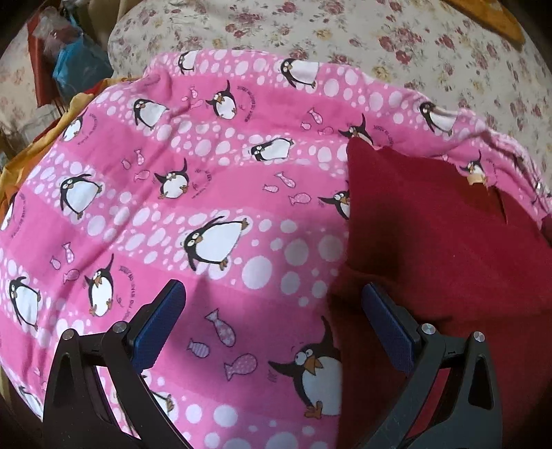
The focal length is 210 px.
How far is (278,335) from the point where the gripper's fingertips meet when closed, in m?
0.034

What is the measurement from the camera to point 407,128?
20.6 cm

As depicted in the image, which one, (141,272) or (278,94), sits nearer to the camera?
(141,272)

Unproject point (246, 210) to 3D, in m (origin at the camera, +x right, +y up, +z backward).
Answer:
(-0.022, 0.013, -0.174)

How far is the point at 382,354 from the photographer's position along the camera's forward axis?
9.4 centimetres

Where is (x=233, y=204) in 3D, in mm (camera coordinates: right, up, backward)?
(-35, 19, -183)

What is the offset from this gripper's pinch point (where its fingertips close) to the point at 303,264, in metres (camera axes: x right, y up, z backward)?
(0.021, 0.009, -0.011)

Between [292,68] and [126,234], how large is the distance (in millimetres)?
272

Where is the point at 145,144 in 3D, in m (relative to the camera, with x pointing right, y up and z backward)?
(-0.158, 0.102, -0.216)

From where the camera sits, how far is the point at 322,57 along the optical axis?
224 millimetres

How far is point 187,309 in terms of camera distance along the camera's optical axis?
0.123 meters

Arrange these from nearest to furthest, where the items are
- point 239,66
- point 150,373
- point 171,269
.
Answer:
point 150,373
point 171,269
point 239,66

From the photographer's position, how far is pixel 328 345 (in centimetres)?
10.6

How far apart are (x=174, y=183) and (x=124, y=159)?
75 millimetres

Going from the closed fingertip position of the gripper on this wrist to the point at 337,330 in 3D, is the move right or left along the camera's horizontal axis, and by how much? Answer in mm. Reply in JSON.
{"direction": "right", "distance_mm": 38}

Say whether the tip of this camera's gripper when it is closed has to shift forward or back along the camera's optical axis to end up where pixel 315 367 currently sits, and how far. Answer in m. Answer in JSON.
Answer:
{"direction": "back", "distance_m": 0.032}

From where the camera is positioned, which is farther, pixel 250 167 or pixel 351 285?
pixel 250 167

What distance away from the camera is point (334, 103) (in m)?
0.226

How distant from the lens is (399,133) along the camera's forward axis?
214 millimetres

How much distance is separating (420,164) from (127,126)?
1.181 ft

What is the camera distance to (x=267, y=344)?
109 mm

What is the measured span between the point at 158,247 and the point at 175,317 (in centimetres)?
8.8

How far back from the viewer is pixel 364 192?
0.512 feet

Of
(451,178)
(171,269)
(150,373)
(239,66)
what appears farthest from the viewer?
(239,66)

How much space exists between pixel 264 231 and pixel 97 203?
0.183 metres

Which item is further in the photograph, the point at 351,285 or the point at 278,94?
the point at 278,94

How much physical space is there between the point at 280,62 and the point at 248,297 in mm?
275
